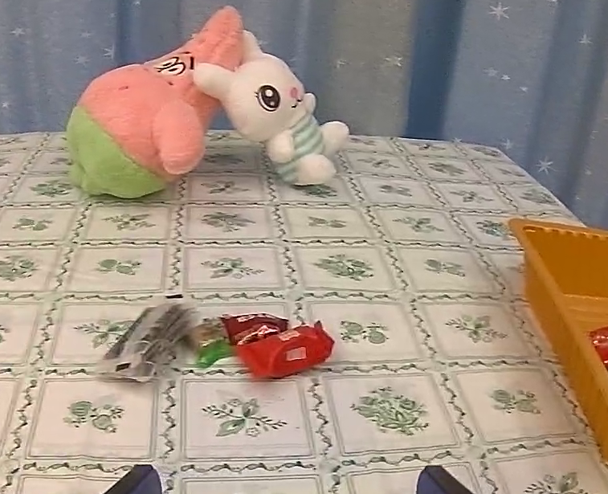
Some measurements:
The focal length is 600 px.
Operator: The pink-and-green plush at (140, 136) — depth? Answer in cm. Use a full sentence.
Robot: The range from the camera to the pink-and-green plush at (140, 136) is 56.9 cm.
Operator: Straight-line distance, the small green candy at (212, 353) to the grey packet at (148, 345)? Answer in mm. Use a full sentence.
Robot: A string stretched from the small green candy at (212, 353) to the grey packet at (148, 345) would measure 54 mm.
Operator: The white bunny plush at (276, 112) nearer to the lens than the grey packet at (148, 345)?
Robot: no
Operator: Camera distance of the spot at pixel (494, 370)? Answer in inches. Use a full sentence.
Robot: Measured from the camera, the spot at pixel (494, 370) is 17.5 in away.
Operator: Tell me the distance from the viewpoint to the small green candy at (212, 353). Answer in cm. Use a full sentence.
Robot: From where the picture was taken, the small green candy at (212, 353) is about 42.6 cm away.
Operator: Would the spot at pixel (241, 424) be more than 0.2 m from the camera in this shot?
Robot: yes
